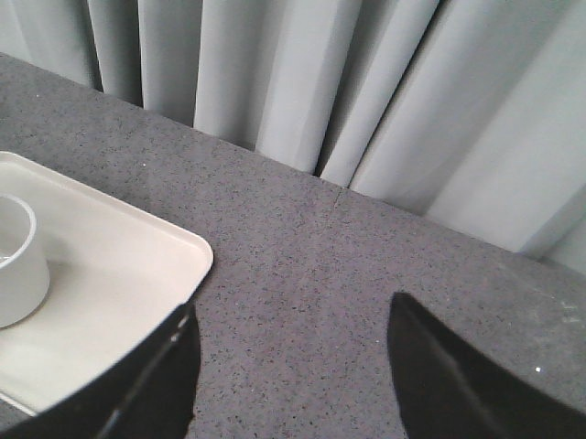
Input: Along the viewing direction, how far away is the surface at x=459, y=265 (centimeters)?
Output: 56.1 centimeters
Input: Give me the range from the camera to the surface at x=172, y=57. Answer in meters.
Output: 0.625 meters
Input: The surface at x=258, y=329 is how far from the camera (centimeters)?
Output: 45.0 centimeters
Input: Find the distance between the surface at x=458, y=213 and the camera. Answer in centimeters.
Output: 63.0 centimeters
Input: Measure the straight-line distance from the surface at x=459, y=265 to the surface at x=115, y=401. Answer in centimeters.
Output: 54.6 centimeters
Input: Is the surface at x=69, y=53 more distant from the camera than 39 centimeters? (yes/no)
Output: Yes
